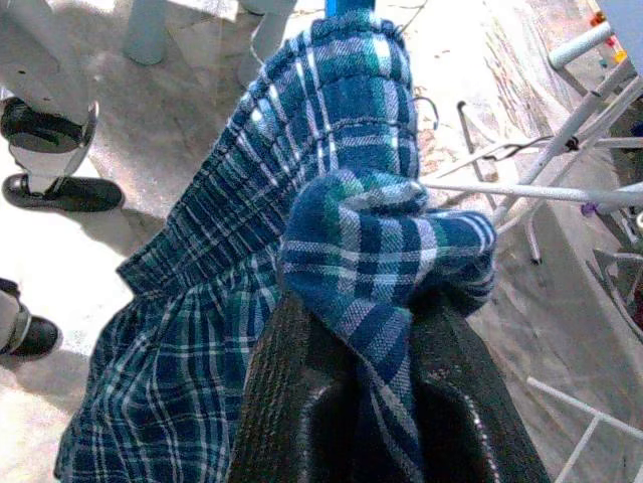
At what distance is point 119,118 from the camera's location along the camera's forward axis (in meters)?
0.865

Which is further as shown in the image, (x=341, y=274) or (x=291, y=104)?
(x=291, y=104)

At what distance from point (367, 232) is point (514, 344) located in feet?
4.066

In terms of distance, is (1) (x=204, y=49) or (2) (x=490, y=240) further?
(1) (x=204, y=49)

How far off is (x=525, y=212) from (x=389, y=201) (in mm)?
1189

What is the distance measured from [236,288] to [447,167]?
100.2 cm

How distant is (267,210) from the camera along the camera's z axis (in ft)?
0.394

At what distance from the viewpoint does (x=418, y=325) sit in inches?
2.55

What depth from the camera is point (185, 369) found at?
128 mm

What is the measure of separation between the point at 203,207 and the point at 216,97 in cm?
90.9

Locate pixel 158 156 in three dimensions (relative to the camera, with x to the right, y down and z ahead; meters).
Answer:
(-0.352, -0.175, 0.876)

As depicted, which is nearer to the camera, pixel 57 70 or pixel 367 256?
pixel 367 256

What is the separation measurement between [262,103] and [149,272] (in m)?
0.097

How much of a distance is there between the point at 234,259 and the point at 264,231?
0.061 feet

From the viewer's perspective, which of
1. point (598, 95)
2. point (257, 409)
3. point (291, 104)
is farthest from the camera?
point (598, 95)

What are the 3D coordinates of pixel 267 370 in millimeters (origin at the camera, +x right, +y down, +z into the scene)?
(-8, 20, 61)

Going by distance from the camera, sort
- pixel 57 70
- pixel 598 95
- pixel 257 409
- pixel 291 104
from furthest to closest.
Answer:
pixel 598 95, pixel 57 70, pixel 291 104, pixel 257 409

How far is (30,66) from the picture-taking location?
0.356m

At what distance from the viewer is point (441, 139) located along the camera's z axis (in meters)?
1.214

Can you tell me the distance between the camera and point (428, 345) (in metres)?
0.062

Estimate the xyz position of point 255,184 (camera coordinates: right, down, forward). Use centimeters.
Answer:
(-1.9, -1.5, 11.9)

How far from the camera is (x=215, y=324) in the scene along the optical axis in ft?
0.425

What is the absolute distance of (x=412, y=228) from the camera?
2.63 inches
